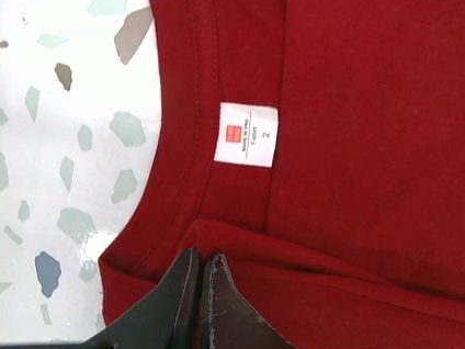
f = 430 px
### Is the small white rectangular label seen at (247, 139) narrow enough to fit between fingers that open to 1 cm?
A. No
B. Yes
A

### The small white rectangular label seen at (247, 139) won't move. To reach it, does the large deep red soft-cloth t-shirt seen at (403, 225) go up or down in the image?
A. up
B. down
A

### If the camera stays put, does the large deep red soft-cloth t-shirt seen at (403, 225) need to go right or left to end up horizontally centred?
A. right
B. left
B

